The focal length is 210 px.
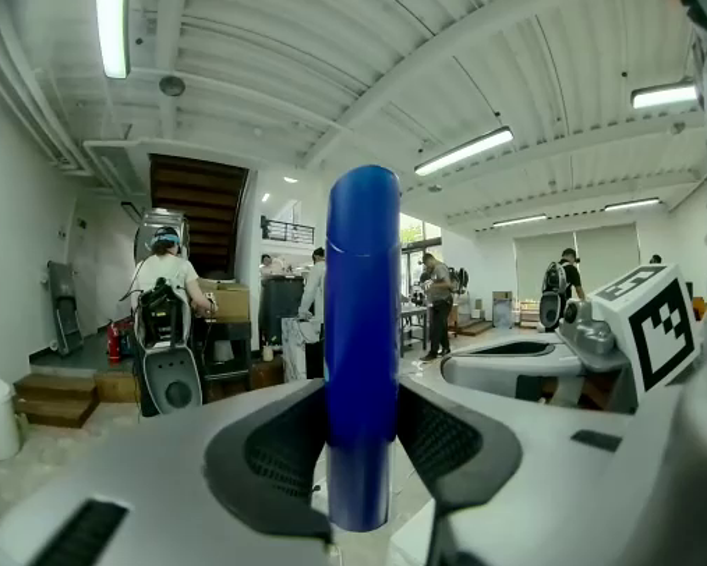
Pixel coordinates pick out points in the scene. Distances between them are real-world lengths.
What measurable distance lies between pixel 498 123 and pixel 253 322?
3560 millimetres

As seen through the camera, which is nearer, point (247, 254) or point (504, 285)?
point (247, 254)

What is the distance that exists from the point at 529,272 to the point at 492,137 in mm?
4358

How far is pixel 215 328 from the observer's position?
5.177ft

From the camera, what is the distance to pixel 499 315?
4861mm

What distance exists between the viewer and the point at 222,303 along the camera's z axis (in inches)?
78.58

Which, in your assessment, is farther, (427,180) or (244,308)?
(427,180)

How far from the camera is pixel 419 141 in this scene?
2.18 metres

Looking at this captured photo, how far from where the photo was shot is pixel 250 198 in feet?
8.49

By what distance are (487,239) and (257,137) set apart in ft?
18.20

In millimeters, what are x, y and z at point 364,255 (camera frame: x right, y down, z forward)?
(4, -9, 68)

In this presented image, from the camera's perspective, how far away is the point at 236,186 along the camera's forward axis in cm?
261.9

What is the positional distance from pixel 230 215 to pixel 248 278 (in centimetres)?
131.4

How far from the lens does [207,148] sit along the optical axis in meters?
1.82

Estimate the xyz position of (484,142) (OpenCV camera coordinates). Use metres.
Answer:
(1.288, -1.383, 1.638)

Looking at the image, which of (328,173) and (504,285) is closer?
(328,173)

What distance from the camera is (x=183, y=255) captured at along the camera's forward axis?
6.624ft

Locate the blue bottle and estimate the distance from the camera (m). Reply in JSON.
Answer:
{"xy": [363, 339], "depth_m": 0.069}
